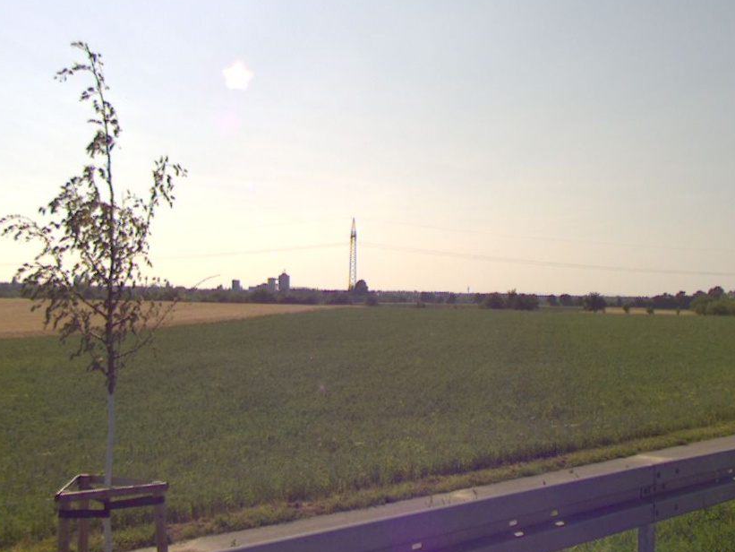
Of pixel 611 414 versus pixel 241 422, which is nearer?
pixel 241 422

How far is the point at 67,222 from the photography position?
20.0 ft

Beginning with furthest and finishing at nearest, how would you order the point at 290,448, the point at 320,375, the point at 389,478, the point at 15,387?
the point at 320,375 → the point at 15,387 → the point at 290,448 → the point at 389,478

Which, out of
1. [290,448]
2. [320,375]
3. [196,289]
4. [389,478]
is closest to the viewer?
[196,289]

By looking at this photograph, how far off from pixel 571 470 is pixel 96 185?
17261 mm

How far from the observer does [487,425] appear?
86.9 feet

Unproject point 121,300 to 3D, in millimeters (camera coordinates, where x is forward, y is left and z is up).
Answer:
(5943, 1682, -157)

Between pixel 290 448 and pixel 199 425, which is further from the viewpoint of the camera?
pixel 199 425

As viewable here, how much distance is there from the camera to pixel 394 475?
1927 cm

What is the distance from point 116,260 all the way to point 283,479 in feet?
39.5

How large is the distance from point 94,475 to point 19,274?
12471 mm

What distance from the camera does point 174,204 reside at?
19.9 feet

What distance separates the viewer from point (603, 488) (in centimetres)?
1908

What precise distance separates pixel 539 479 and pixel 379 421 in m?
7.07

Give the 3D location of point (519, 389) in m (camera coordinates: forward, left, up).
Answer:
(35.65, -5.98, -4.33)

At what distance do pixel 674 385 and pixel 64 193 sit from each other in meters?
36.3

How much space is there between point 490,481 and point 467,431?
510cm

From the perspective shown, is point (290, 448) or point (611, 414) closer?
point (290, 448)

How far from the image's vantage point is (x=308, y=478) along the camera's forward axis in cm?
1788

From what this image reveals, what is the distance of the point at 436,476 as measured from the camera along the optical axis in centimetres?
1948

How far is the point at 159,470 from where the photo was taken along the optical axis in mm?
17744

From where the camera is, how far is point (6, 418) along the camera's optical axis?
2469 cm

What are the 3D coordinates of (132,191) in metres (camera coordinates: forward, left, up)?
(5.85, 1.58, 0.55)
